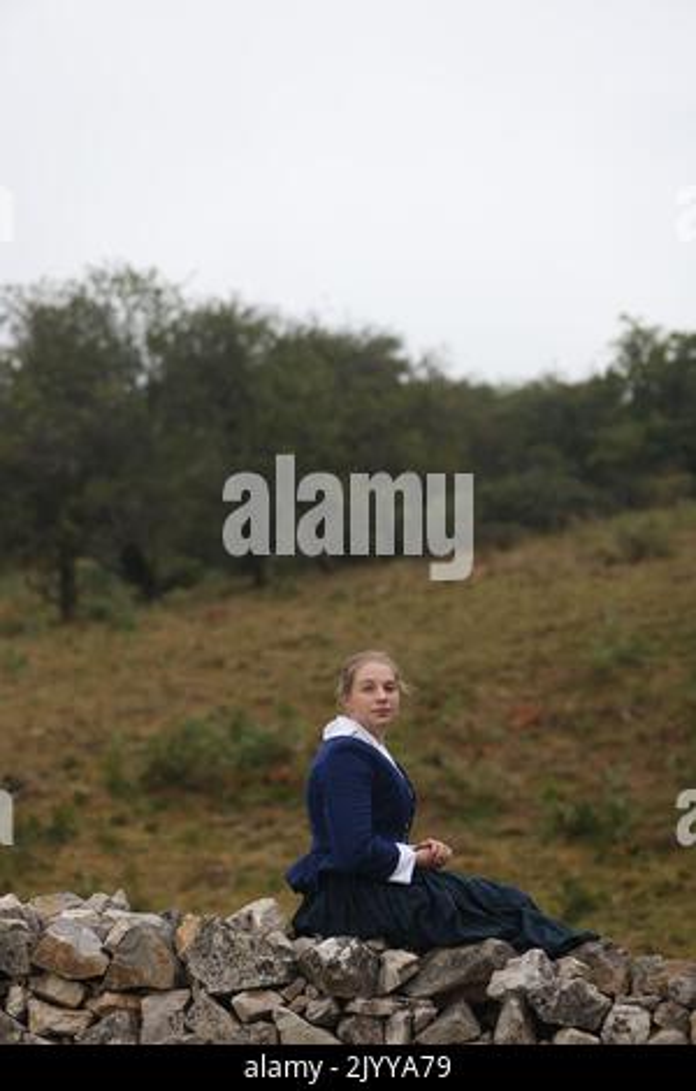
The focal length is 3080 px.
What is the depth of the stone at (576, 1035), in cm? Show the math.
Edge pixels: (552, 1039), (599, 1039)
Physical size: about 15.9 cm
Apparent size = 599 - 552 = 47 px
Depth = focal length * physical size / apparent size = 3080 * 15.9 / 47 = 1042.0 cm
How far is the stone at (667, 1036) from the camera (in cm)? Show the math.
Edge pixels: (647, 1042), (688, 1042)
Physical size: about 14.0 cm
Apparent size = 688 - 647 = 41 px
Depth = focal length * physical size / apparent size = 3080 * 14.0 / 41 = 1051.7 cm
